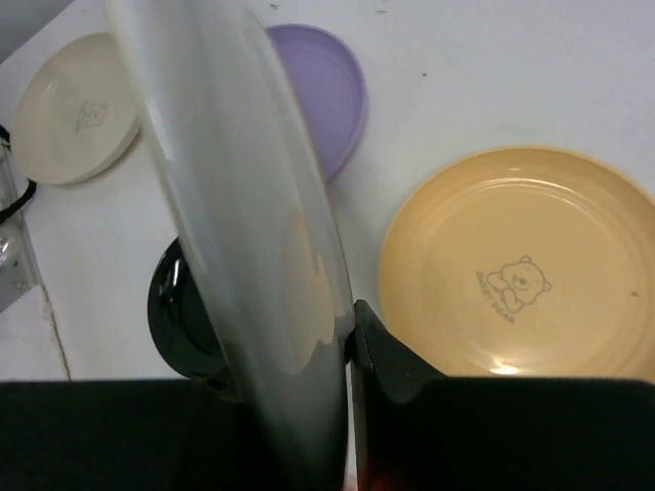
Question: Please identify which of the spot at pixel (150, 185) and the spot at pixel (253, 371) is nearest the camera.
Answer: The spot at pixel (253, 371) is the nearer one.

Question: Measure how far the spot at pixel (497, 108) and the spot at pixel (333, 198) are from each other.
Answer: I get 0.159 meters.

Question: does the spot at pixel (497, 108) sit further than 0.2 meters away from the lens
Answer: yes

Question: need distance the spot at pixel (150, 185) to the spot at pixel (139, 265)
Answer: Roughly 0.088 meters in a straight line.

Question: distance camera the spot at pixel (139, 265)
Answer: About 0.407 meters.

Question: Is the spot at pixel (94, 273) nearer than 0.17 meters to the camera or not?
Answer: no

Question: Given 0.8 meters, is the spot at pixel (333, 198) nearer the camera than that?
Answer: yes

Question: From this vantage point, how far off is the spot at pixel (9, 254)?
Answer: Somewhere near 0.451 meters.

